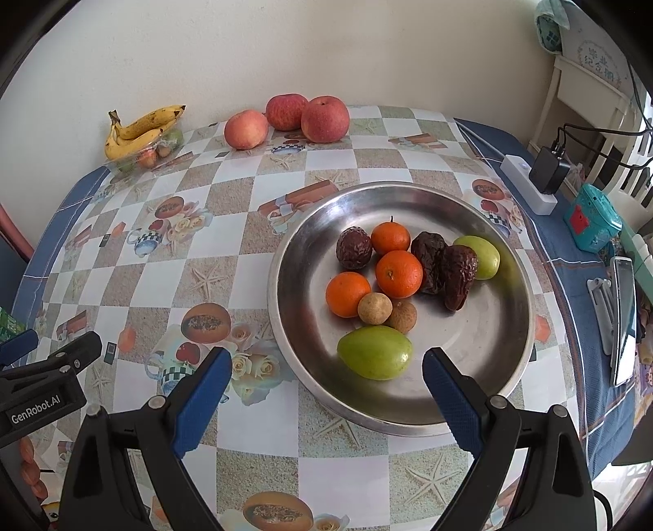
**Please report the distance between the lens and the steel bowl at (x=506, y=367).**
0.152 m

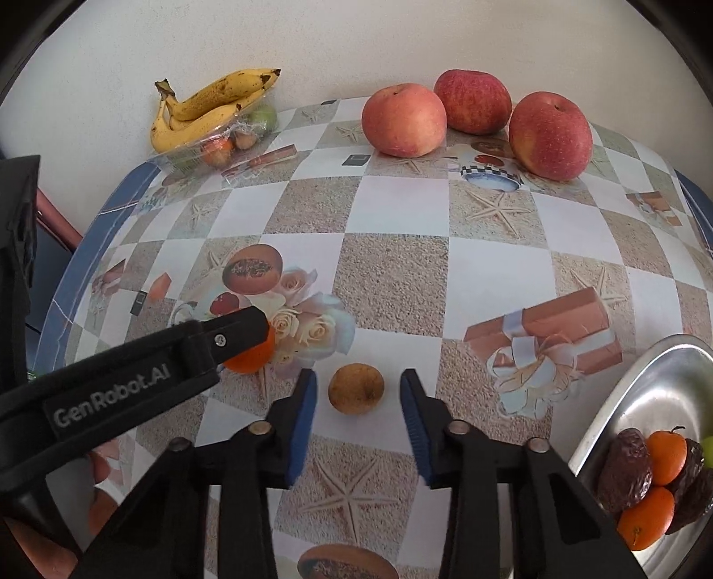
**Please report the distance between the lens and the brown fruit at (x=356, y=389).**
0.115 m

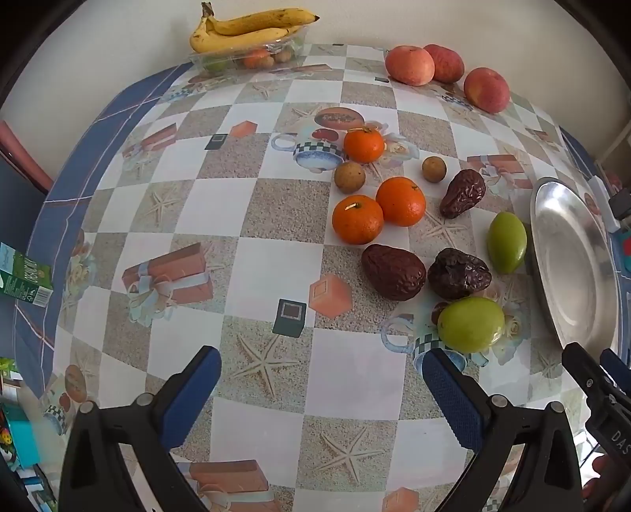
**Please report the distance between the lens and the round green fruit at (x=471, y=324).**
0.130 m

